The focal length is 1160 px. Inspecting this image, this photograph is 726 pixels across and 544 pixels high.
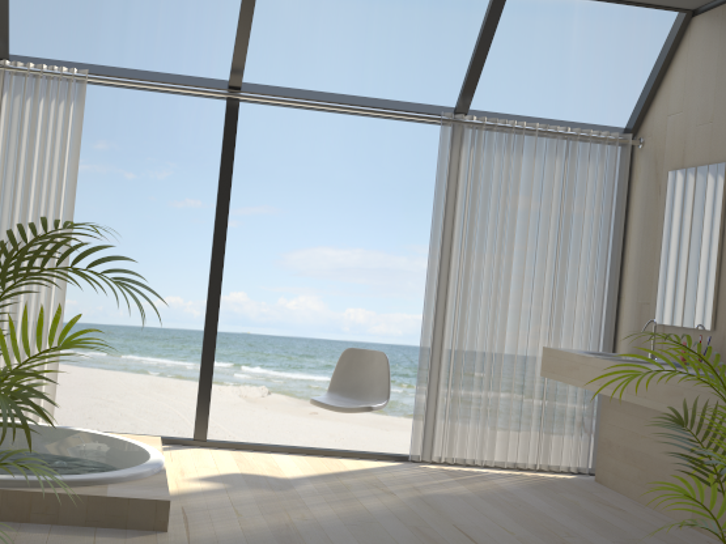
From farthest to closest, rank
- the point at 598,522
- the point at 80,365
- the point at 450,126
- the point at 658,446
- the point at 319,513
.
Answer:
the point at 80,365, the point at 450,126, the point at 658,446, the point at 598,522, the point at 319,513

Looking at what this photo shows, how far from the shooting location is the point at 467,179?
6.92 meters

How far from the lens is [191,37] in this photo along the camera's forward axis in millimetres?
16858

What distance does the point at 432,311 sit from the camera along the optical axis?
6.87m

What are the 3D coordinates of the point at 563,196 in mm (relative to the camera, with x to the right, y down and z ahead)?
(1206, -455, 7063)

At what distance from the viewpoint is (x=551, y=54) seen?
17.1 meters

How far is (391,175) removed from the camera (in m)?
17.2

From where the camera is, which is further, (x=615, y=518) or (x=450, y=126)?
(x=450, y=126)

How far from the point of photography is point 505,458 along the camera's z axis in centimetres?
697

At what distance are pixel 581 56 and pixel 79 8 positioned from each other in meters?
7.32

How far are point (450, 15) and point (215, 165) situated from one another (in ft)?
13.6

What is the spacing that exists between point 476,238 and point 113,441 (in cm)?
251

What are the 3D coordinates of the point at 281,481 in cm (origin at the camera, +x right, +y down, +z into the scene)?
(-41, 107, 591)

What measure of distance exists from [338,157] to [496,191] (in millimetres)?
10331

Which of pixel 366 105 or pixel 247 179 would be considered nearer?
pixel 366 105

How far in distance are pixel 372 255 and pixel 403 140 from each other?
1.77 metres

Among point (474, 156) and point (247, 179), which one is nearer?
point (474, 156)

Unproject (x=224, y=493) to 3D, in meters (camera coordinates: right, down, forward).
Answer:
(-0.65, 1.04, 5.44)

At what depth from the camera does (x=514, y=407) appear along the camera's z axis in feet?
23.0

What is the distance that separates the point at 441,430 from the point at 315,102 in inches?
81.5

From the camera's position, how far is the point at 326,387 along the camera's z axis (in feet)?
56.3

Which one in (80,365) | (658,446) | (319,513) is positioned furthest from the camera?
(80,365)

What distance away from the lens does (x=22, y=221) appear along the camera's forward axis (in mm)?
6434
